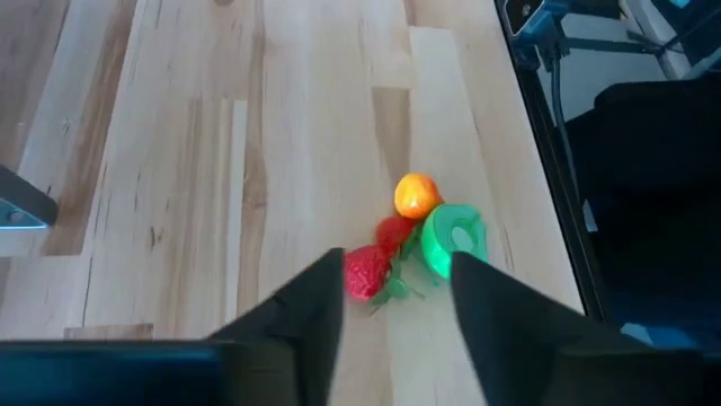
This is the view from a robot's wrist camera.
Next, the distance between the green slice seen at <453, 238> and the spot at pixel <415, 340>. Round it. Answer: 7 centimetres.
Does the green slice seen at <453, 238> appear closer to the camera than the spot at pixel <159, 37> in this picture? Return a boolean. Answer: True
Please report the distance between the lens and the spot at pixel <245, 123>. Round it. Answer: 27 centimetres.
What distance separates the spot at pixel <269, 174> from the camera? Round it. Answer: 25 centimetres.
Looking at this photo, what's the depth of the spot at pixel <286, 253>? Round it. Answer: 24 centimetres.
